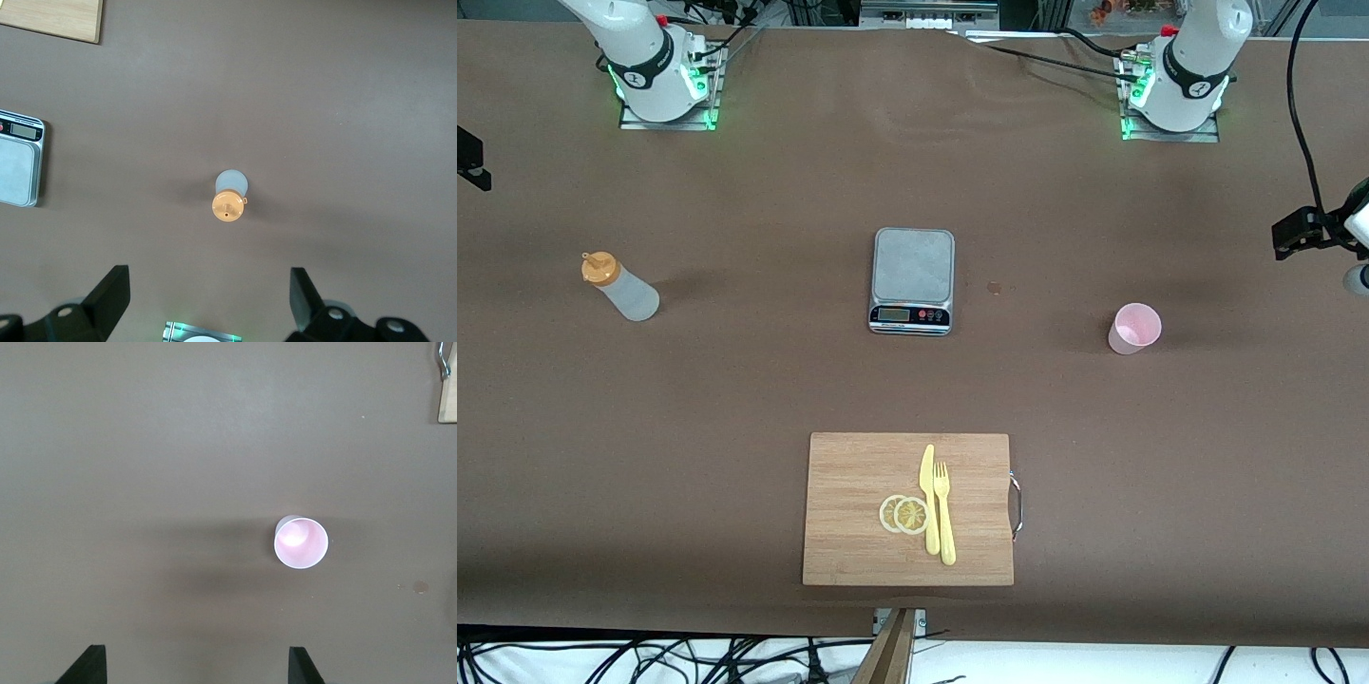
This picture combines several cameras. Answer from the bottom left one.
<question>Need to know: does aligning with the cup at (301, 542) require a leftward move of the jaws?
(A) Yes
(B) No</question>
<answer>B</answer>
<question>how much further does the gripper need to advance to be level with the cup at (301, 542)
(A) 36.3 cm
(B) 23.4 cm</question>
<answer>A</answer>
